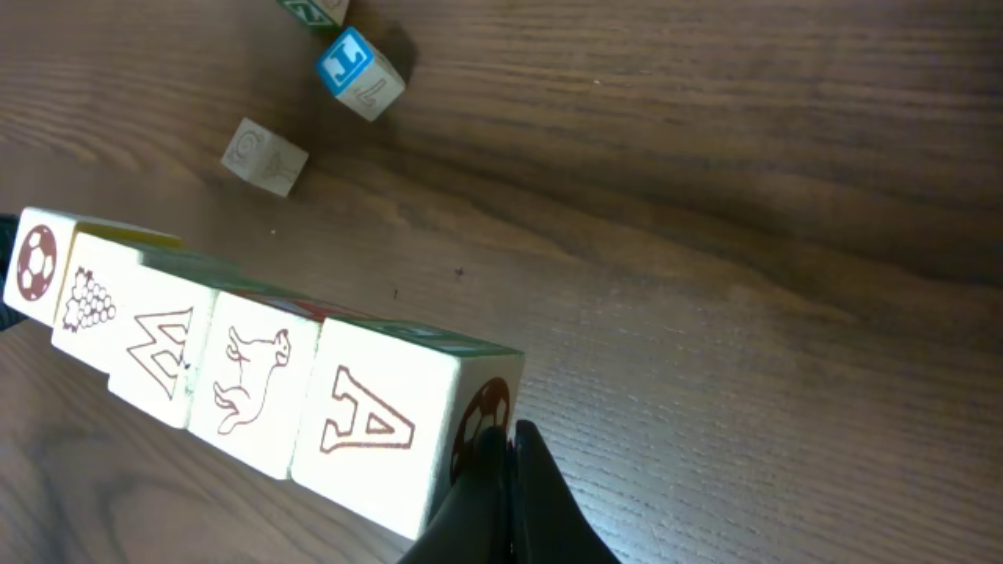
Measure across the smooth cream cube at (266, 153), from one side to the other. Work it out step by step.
Physical size ~ 2.9 cm
Edge pixels: (252, 182), (276, 136)
Size in the image = sqrt((276 - 252)**2 + (182 - 136)**2) = 52 px
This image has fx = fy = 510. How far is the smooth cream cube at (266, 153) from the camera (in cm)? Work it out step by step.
Distance from the camera = focal length * physical size / size in the image = 510 * 2.9 / 52 = 28.4 cm
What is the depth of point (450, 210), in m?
0.26
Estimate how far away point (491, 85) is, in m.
0.26
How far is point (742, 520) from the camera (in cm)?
18.3
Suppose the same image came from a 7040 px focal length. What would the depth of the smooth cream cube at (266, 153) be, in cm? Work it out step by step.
Distance from the camera = focal length * physical size / size in the image = 7040 * 2.9 / 52 = 392.6 cm
